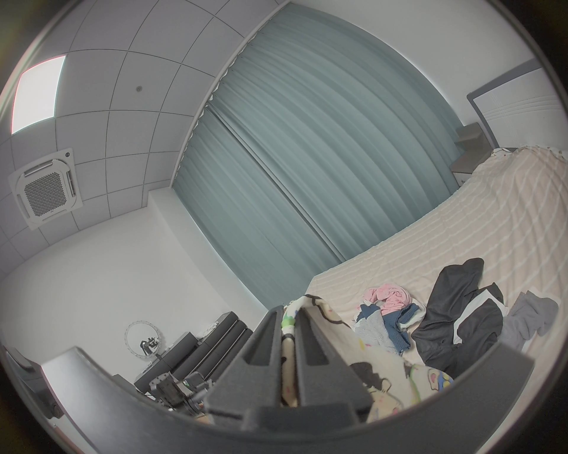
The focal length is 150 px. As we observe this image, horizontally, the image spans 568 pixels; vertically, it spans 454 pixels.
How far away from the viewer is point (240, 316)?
6.682ft

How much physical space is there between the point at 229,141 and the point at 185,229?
5.020ft

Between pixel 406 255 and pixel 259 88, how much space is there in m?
1.925

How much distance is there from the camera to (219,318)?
2.015 m

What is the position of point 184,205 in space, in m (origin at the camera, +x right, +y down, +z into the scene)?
(-1.755, -0.374, 2.383)

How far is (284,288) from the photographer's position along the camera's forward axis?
2.035 metres

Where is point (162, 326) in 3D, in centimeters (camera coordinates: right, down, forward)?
(-165.1, 134.9, 149.1)

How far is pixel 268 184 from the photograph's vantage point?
159.2 cm

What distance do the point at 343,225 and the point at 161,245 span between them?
269.8cm

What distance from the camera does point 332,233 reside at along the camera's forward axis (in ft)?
4.850

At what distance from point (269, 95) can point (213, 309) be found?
2.924 m

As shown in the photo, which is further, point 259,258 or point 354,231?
point 259,258

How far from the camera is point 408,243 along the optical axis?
2.582ft

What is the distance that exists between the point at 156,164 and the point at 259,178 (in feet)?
5.611

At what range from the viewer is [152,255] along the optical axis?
75.06 inches

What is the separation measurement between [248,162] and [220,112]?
77.4cm

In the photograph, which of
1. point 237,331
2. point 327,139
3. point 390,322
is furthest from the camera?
point 237,331

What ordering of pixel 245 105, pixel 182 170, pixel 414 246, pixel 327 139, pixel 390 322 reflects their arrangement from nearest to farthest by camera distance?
pixel 390 322
pixel 414 246
pixel 327 139
pixel 245 105
pixel 182 170

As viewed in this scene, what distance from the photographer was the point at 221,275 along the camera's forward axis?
2.213m

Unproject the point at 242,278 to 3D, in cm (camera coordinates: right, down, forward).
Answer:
(-67.9, 82.5, 232.5)

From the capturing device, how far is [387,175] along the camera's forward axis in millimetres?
1097

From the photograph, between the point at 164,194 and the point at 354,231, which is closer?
the point at 354,231

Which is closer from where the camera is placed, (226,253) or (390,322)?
(390,322)
